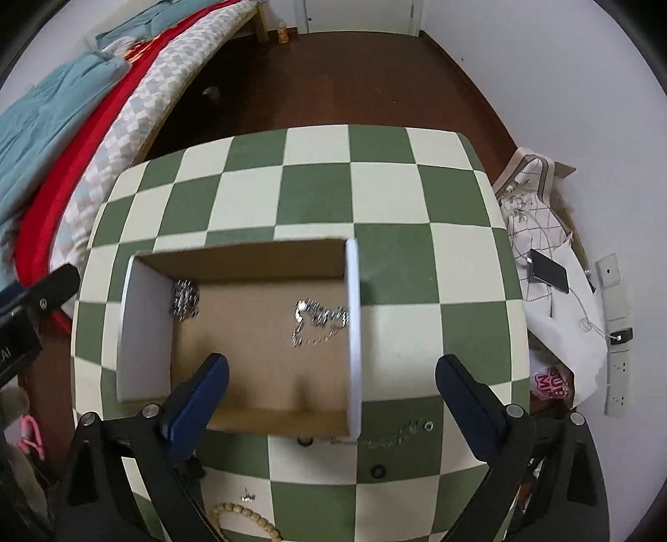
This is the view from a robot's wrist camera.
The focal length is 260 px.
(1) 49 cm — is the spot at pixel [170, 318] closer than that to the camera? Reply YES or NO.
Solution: YES
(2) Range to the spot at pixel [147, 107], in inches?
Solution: 14 in
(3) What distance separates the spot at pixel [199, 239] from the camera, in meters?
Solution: 0.24 m
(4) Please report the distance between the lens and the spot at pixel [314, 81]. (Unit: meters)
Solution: 0.96 m
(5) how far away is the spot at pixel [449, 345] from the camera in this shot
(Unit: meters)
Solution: 0.20 m
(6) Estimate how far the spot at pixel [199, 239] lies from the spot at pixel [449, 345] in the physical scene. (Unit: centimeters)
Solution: 26 cm
